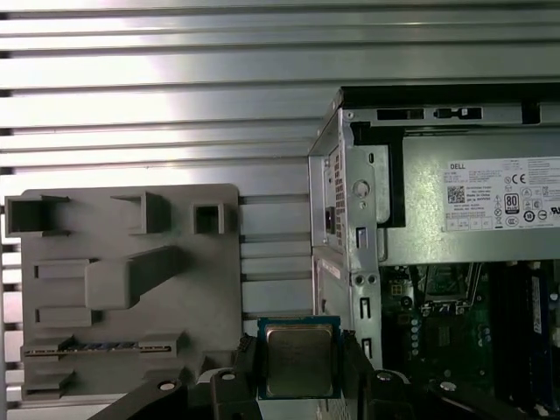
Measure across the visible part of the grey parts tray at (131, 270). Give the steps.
True size ≈ 21.8 cm
Edges: (22, 295), (240, 287)
Size in pixels = √((240 − 22)² + (295 − 287)²) = 218 px
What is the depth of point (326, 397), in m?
0.15
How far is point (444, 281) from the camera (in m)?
0.35
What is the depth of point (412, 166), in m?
0.20
